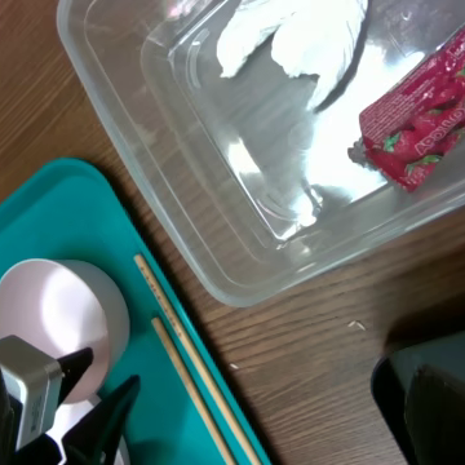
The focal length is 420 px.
Gripper needs to face the white tissue at pixel 315,26. What's the shift across and up/down?
A. 63 millimetres right, 79 millimetres up B. 63 millimetres left, 79 millimetres down C. 63 millimetres left, 79 millimetres up D. 63 millimetres right, 79 millimetres down
=> A
Looking at the image, does the wooden stick at pixel 165,305 sit to the right of the end effector?
A. No B. Yes
=> A
Which side would I find the red wrapper on relative to my fingers, left or right?
A. right B. left
=> A
Does pointing the jaws straight at the red wrapper require an upward or a downward shift in the gripper camera image?
A. down B. up
=> B
Along the approach vector, what's the offset from the TCP to the red wrapper?
A. 51 millimetres B. 88 millimetres C. 149 millimetres
=> C
Does the TCP fall short of the wooden stick at pixel 165,305 after 140 millimetres along its heading?
A. No B. Yes
=> B
